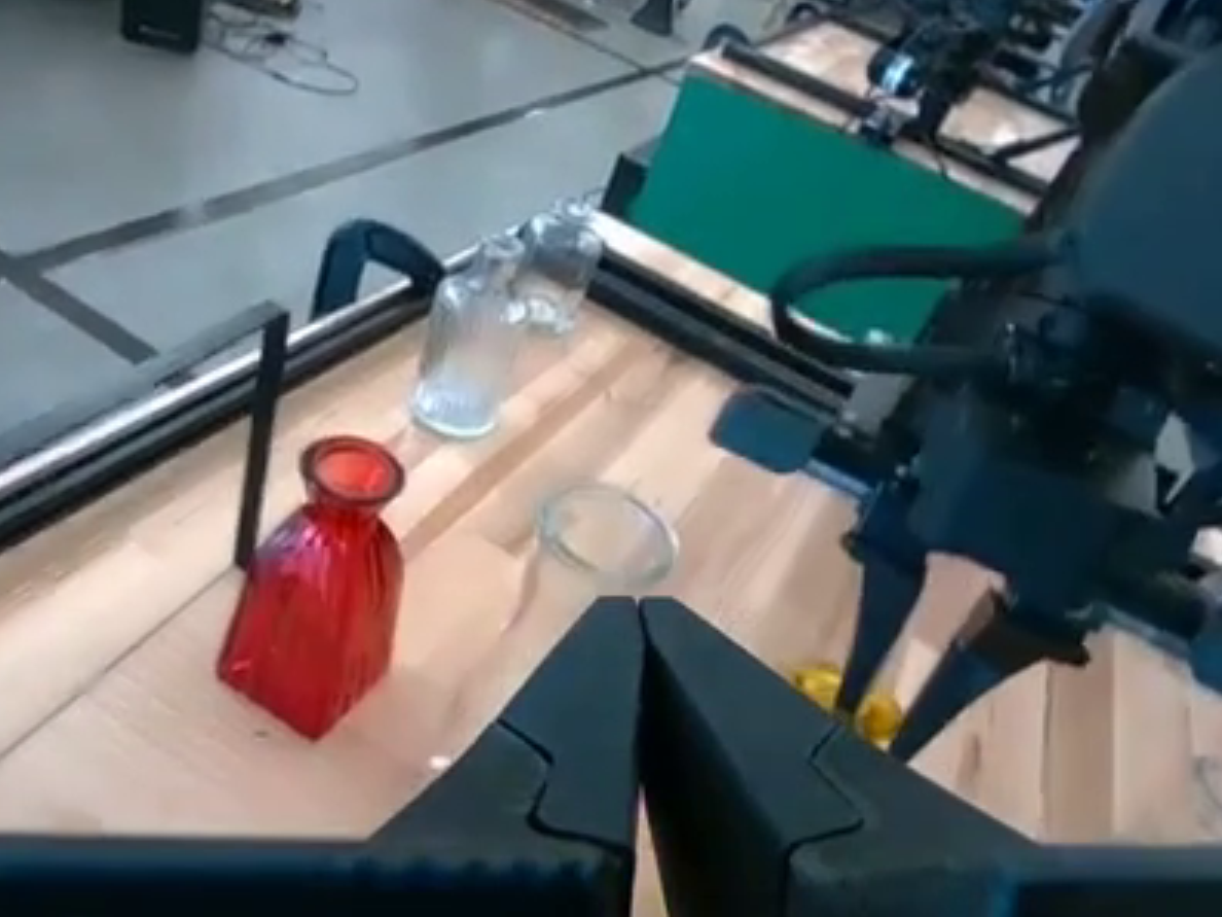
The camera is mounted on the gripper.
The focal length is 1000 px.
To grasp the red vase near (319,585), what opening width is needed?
6 centimetres

